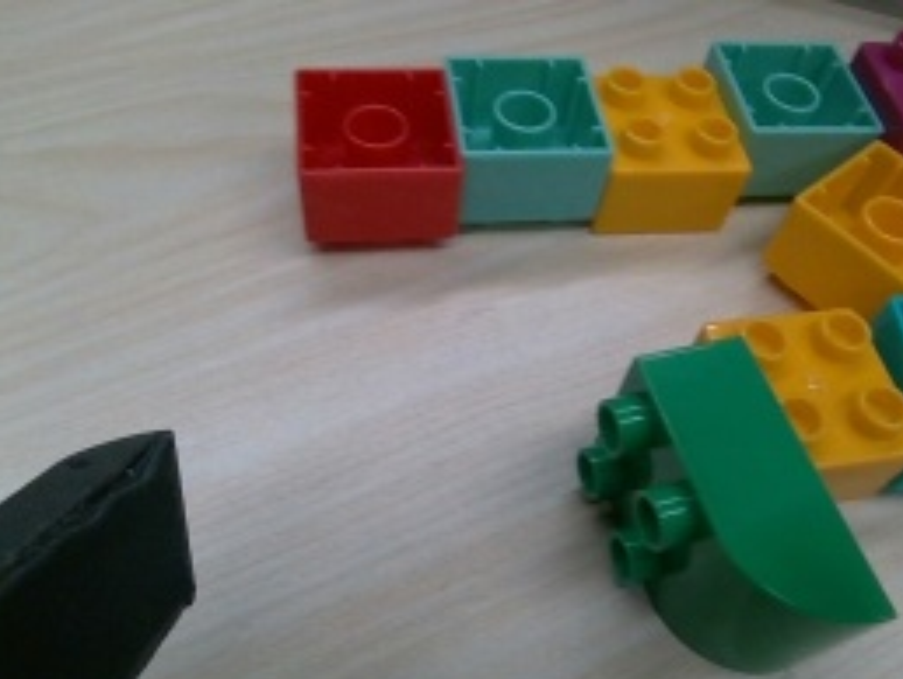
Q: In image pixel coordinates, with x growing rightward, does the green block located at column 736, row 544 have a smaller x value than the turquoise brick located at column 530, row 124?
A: no
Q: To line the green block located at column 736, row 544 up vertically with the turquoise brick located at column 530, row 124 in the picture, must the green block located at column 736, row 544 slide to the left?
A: yes
